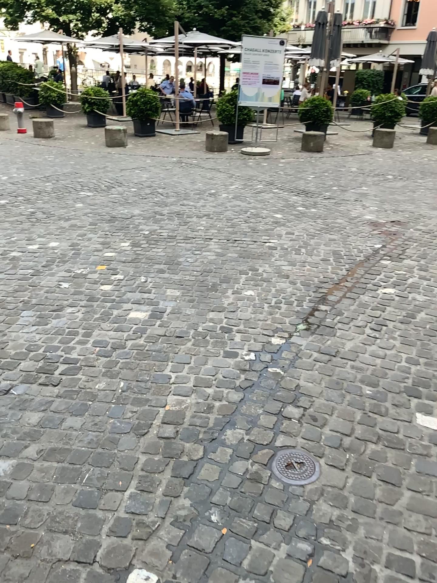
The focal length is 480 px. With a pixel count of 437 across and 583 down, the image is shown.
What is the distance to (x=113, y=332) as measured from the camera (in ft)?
10.1

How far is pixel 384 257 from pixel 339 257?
420mm

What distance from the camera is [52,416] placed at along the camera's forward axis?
229cm

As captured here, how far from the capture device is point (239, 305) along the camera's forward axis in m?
3.52

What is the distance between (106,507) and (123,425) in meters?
0.48

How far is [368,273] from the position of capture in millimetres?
4152

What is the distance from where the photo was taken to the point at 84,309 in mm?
3396

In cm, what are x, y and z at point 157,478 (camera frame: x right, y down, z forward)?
(-24, 77, 194)

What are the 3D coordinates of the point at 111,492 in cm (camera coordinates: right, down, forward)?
(-41, 80, 187)

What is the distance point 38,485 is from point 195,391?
892 millimetres

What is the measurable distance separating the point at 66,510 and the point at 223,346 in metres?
1.40

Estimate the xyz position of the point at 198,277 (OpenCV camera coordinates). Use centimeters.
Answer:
(-16, -6, 399)

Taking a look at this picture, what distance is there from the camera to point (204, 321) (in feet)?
10.7

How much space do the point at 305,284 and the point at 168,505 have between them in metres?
2.42

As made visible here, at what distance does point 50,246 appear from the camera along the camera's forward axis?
184 inches

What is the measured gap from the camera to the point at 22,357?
2.81m

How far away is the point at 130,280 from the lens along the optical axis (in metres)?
3.92
